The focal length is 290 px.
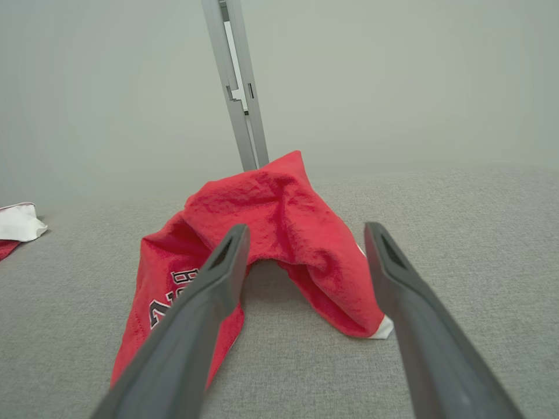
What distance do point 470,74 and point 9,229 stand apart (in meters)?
0.933

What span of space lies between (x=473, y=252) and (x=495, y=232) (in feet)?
0.157

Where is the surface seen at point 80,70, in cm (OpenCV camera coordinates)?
(-49.5, -34.8, 72.7)

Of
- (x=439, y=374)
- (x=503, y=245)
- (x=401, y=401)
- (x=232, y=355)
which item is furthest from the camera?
(x=503, y=245)

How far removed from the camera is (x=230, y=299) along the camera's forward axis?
87 mm

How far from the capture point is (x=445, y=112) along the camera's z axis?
676 millimetres

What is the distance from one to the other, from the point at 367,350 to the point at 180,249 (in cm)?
16.0

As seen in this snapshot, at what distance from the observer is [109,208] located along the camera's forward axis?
0.508 metres

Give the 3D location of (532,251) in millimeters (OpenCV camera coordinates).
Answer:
(246, 41, 261)

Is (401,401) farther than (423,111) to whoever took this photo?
No

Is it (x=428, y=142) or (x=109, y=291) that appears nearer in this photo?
(x=109, y=291)

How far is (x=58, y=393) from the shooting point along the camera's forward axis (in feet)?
0.741

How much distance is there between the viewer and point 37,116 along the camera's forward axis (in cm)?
80.1

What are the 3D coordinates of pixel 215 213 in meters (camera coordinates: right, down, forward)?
(-0.046, 0.003, 0.209)

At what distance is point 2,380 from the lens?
0.799 feet

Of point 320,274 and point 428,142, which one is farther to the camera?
point 428,142

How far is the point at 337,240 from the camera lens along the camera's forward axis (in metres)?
0.205

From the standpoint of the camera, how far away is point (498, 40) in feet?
1.935

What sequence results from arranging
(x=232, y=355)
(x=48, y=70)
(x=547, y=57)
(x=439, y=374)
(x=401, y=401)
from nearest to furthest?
(x=439, y=374) → (x=401, y=401) → (x=232, y=355) → (x=547, y=57) → (x=48, y=70)

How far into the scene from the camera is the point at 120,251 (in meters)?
0.371

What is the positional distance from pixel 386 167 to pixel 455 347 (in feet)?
2.487

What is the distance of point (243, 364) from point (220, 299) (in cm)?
16.2

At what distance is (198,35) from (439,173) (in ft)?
1.960
